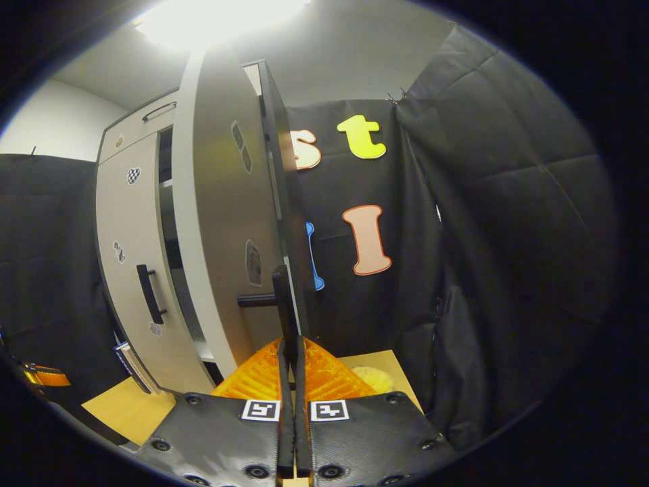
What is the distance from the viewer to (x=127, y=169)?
0.292 meters

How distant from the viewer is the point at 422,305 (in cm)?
90.3

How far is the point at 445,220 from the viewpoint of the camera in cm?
83.8

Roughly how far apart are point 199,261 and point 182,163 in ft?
0.247

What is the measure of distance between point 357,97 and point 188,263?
1.250 meters

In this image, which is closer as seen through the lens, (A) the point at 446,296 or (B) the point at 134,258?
(B) the point at 134,258

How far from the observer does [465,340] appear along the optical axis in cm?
72.0

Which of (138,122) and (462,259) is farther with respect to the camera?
(462,259)

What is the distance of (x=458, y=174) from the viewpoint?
64.4 centimetres

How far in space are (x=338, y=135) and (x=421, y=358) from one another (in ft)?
4.184

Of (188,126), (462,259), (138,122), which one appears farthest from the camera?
(462,259)

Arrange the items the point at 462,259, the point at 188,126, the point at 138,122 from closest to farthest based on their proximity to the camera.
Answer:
1. the point at 188,126
2. the point at 138,122
3. the point at 462,259

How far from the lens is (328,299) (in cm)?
87.5

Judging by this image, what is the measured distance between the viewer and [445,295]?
2.891ft

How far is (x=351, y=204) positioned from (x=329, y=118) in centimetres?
50.8

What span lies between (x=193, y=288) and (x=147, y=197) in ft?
1.119

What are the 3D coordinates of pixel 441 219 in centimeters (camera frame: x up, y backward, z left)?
(12.2, -86.7, -52.3)

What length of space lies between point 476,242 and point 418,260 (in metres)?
0.302

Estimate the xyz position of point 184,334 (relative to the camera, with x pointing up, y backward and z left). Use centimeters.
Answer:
(-20.5, -32.7, 26.7)

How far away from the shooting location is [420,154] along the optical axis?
85.8 centimetres

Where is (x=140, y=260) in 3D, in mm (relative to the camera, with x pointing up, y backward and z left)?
(-36, -310, 355)

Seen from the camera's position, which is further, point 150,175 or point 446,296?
point 446,296

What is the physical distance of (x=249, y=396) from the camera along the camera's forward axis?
0.072 meters
